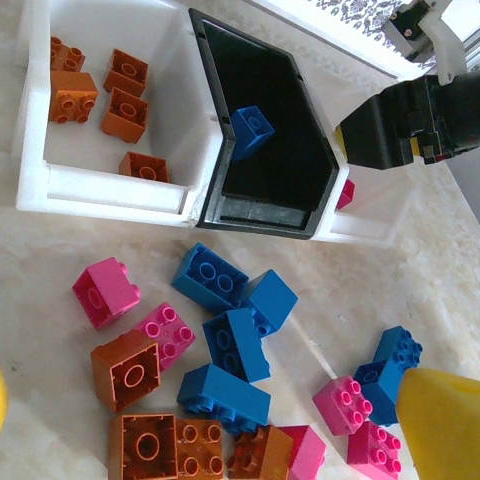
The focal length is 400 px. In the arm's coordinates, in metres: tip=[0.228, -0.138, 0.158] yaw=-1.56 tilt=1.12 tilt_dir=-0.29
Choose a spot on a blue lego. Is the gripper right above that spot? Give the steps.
Blue lego: pixel (212, 394)
Where the gripper would land: (48, 444)
Gap right in the image ≈ 0.079 m
Gap up in the image ≈ 0.028 m
Image right, in the arm's axes = (cos(yaw), sin(yaw)) = (cos(-1.56), sin(-1.56)) = (0.011, -1.000)
Image up, in the arm's axes = (-sin(yaw), cos(yaw)) = (1.000, 0.011)
Move = gap right × image right + gap up × image up = 0.079 × (0.011, -1.000) + 0.028 × (1.000, 0.011) = (0.029, -0.079) m
Goal = tip + move = (0.228, -0.138) + (0.029, -0.079) = (0.257, -0.217) m
Length of the move = √(0.029² + (-0.079)²) = 0.084 m
Lined up (within 0.02 m)? 0.084 ≥ 0.02, so no
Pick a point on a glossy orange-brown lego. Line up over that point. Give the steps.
Glossy orange-brown lego: pixel (126, 370)
Where the gripper would land: (48, 444)
Gap right in the image ≈ 0.026 m
Gap up in the image ≈ 0.035 m
Image right, in the arm's axes = (cos(yaw), sin(yaw)) = (cos(-1.56), sin(-1.56)) = (0.011, -1.000)
Image up, in the arm's axes = (-sin(yaw), cos(yaw)) = (1.000, 0.011)
Move = gap right × image right + gap up × image up = 0.026 × (0.011, -1.000) + 0.035 × (1.000, 0.011) = (0.035, -0.026) m
Goal = tip + move = (0.228, -0.138) + (0.035, -0.026) = (0.263, -0.164) m
Length of the move = √(0.035² + (-0.026)²) = 0.044 m
Lined up already (within 0.02 m)? 0.044 ≥ 0.02, so no
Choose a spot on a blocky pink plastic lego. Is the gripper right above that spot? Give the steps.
Blocky pink plastic lego: pixel (106, 294)
Where the gripper would land: (48, 444)
Gap right in the image ≈ 0.009 m
Gap up in the image ≈ 0.074 m
Image right, in the arm's axes = (cos(yaw), sin(yaw)) = (cos(-1.56), sin(-1.56)) = (0.011, -1.000)
Image up, in the arm's axes = (-sin(yaw), cos(yaw)) = (1.000, 0.011)
Move = gap right × image right + gap up × image up = 0.009 × (0.011, -1.000) + 0.074 × (1.000, 0.011) = (0.074, -0.008) m
Goal = tip + move = (0.228, -0.138) + (0.074, -0.008) = (0.302, -0.146) m
Length of the move = √(0.074² + (-0.008)²) = 0.074 m
Lined up (within 0.02 m)? 0.074 ≥ 0.02, so no
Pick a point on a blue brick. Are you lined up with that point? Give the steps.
Blue brick: pixel (232, 339)
Where the gripper would land: (48, 444)
Gap right in the image ≈ 0.099 m
Gap up in the image ≈ 0.067 m
Image right, in the arm's axes = (cos(yaw), sin(yaw)) = (cos(-1.56), sin(-1.56)) = (0.011, -1.000)
Image up, in the arm's axes = (-sin(yaw), cos(yaw)) = (1.000, 0.011)
Move = gap right × image right + gap up × image up = 0.099 × (0.011, -1.000) + 0.067 × (1.000, 0.011) = (0.068, -0.098) m
Goal = tip + move = (0.228, -0.138) + (0.068, -0.098) = (0.296, -0.236) m
Length of the move = √(0.068² + (-0.098)²) = 0.119 m
Lined up (within 0.02 m)? 0.119 ≥ 0.02, so no
